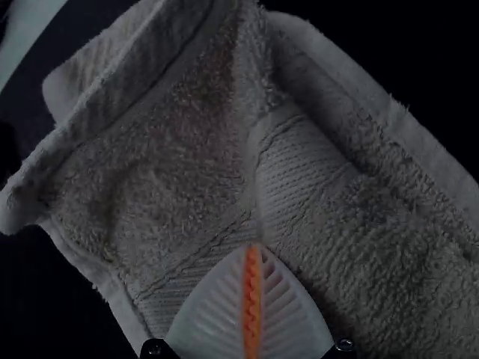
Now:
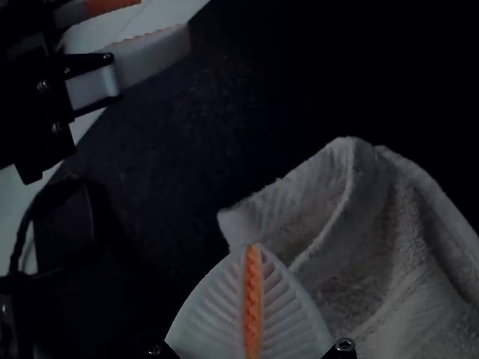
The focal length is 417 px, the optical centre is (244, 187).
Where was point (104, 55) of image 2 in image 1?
out of view
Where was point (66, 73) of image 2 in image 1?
out of view
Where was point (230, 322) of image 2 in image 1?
moved
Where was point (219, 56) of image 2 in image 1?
out of view
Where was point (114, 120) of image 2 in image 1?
[29, 59]
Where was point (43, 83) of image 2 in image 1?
out of view
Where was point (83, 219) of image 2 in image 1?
out of view
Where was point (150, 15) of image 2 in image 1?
out of view
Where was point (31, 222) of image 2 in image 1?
out of view
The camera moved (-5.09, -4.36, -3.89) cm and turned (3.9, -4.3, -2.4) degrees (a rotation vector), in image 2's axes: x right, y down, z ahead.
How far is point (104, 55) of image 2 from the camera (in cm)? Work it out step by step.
Match in image 1: out of view, so can't triangulate
Depth by eye ≈ 14.1 cm
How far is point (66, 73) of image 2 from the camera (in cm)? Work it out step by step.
Match in image 1: out of view, so can't triangulate
Depth by eye ≈ 13.8 cm
